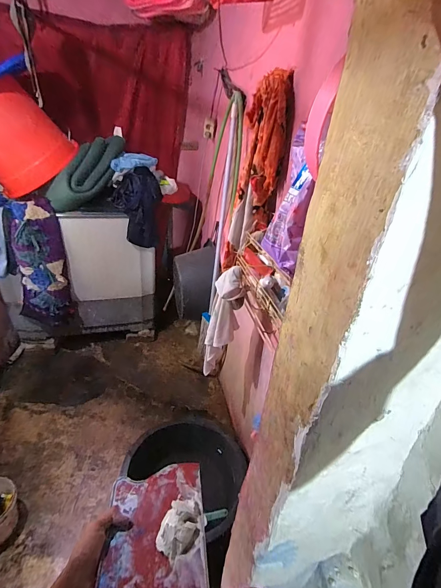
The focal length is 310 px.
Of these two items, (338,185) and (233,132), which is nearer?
(338,185)

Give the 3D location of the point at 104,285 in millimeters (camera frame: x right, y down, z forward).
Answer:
(-766, -54, 2030)

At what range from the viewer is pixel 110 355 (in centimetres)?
223.2

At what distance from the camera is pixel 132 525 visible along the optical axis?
0.463 metres

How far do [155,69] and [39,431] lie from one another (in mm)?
2213

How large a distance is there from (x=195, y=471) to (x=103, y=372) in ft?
5.643

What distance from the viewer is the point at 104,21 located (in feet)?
5.880

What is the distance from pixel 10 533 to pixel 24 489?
20.5 cm

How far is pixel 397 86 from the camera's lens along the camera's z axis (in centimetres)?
23.6

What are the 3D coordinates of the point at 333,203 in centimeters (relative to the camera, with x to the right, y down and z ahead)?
(12.0, -9.6, 32.7)

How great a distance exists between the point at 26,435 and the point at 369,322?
1.966 meters

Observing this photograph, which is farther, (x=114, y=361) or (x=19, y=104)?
(x=114, y=361)

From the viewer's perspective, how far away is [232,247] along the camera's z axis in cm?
111.8

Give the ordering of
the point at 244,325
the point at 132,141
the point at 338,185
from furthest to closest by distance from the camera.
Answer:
the point at 132,141 > the point at 244,325 > the point at 338,185

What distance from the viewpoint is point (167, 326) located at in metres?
2.420

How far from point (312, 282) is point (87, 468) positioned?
5.487ft

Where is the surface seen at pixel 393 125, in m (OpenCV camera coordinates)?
(0.137, -0.133, 0.244)

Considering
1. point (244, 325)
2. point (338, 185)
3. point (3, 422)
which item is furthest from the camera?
point (3, 422)

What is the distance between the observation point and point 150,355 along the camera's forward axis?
7.587 ft

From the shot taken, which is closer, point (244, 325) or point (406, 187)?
point (406, 187)

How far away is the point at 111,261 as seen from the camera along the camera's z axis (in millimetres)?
1963

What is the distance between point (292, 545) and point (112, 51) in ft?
7.785

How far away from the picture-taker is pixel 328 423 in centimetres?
40.8
